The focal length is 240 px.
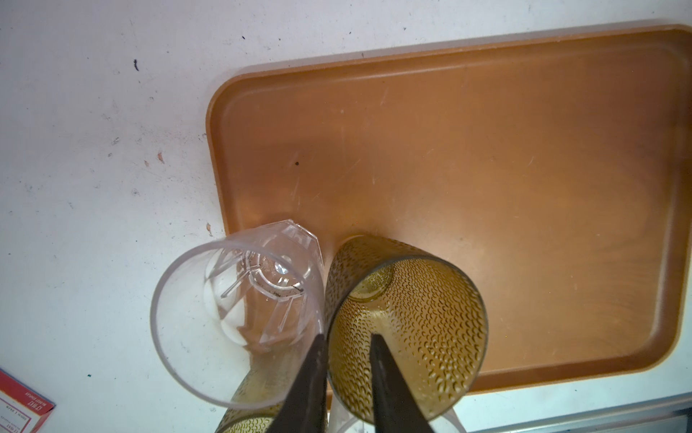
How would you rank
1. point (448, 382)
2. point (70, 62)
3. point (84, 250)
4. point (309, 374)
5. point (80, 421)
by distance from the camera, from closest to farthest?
point (309, 374) < point (448, 382) < point (70, 62) < point (84, 250) < point (80, 421)

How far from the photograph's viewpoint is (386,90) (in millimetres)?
184

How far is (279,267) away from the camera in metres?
0.200

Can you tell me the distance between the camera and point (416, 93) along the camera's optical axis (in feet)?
0.607

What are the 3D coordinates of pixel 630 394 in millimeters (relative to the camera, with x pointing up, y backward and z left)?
(-168, -240, -280)

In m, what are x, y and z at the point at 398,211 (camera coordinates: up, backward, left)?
(0.001, -0.200, -0.041)

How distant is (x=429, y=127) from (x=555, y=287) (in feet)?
0.575

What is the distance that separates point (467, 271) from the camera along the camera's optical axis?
0.690 feet

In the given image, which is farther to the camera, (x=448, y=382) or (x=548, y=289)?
(x=548, y=289)

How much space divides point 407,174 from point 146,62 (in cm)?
21.3

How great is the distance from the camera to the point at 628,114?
0.192 meters

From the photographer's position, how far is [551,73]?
185 millimetres

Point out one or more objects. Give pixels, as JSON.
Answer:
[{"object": "dimpled olive glass", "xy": [412, 318]}, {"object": "faceted clear glass", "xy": [231, 300]}]

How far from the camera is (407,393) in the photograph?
0.215ft

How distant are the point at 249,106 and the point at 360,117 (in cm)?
8.4

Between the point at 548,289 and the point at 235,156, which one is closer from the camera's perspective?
the point at 235,156

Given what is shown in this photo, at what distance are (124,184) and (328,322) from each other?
20.4cm

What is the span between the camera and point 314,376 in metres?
0.073
